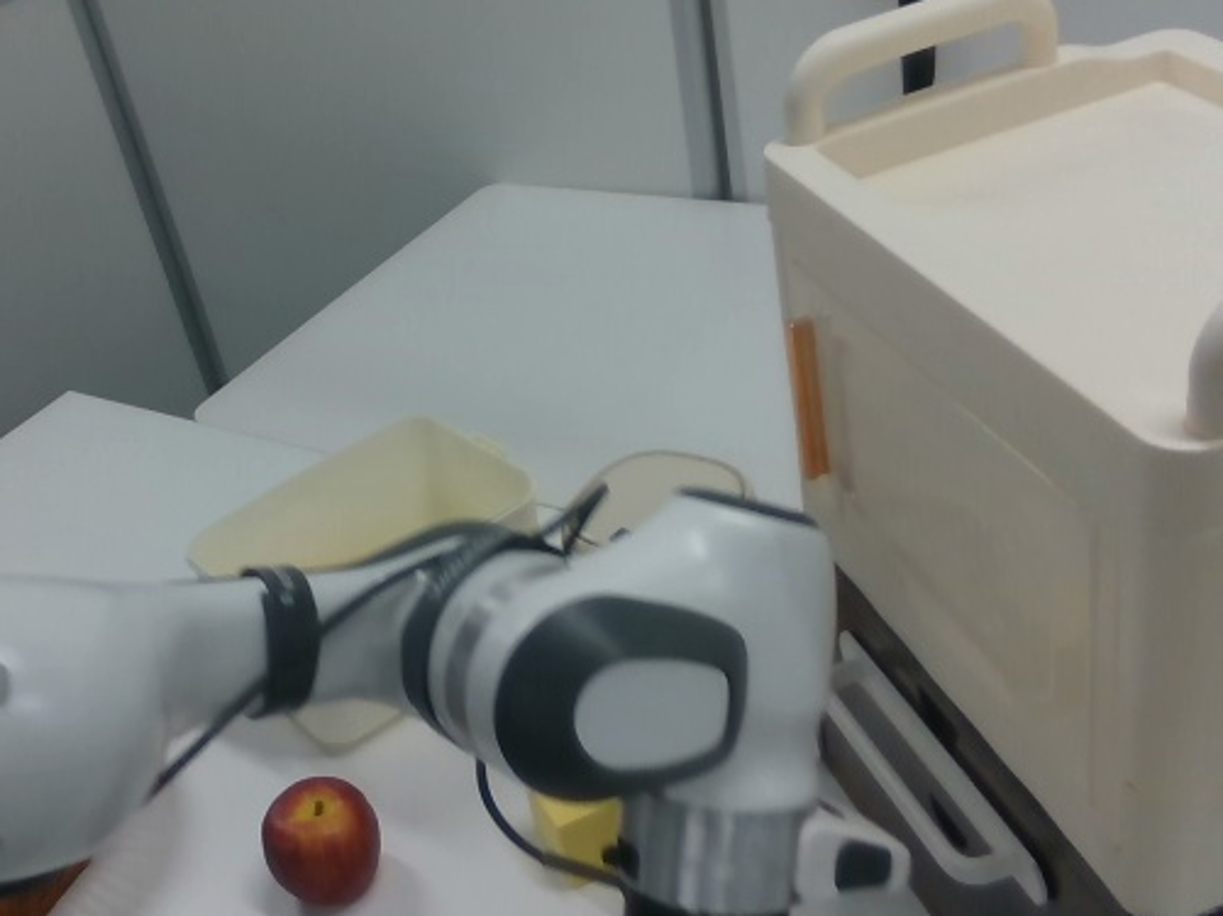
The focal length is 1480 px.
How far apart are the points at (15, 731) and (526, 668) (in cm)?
19.8
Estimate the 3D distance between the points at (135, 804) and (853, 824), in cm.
33.4
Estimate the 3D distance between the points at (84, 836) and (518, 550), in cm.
23.4
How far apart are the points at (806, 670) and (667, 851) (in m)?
0.099
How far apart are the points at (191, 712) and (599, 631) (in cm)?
17.2
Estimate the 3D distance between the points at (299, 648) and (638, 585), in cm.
15.3
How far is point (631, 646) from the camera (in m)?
0.580
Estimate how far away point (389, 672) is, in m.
0.671
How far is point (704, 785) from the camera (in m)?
0.632
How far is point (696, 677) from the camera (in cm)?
58.9
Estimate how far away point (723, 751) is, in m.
0.610
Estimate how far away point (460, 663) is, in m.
0.610
